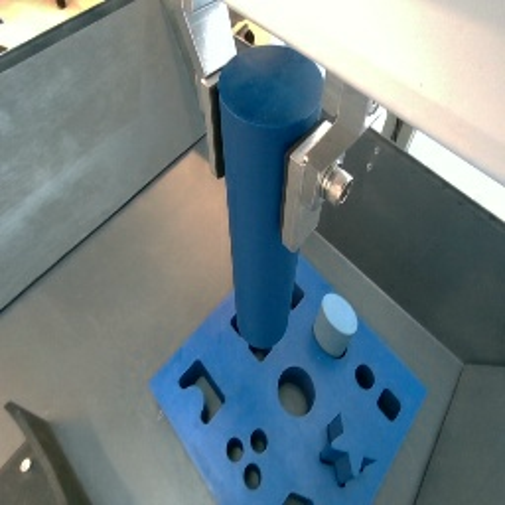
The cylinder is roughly 4 centimetres across.
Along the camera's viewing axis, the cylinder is 33 centimetres out.
